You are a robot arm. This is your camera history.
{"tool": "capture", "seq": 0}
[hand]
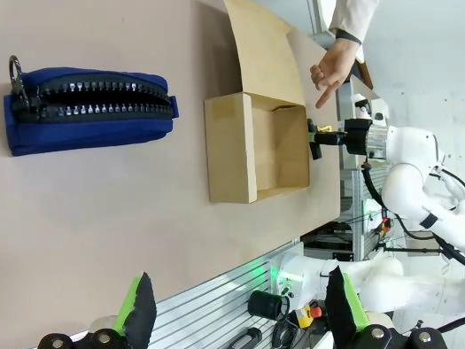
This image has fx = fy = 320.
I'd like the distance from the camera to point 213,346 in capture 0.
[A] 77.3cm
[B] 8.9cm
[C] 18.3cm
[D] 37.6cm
A
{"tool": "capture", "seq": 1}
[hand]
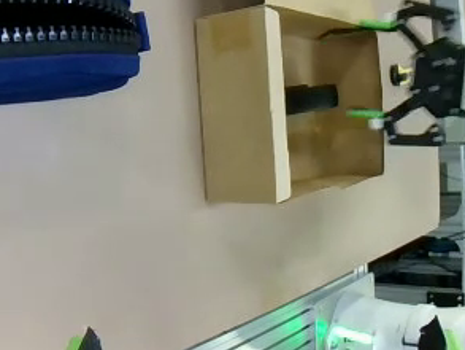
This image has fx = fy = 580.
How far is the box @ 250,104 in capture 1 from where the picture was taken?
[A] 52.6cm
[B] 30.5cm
A
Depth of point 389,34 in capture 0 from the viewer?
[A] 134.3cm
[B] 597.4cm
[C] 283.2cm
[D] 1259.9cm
C
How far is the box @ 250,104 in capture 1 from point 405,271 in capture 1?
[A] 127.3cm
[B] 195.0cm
B
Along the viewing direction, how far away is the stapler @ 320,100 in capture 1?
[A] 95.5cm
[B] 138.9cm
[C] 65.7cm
C
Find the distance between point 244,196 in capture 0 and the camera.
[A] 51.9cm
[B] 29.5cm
A
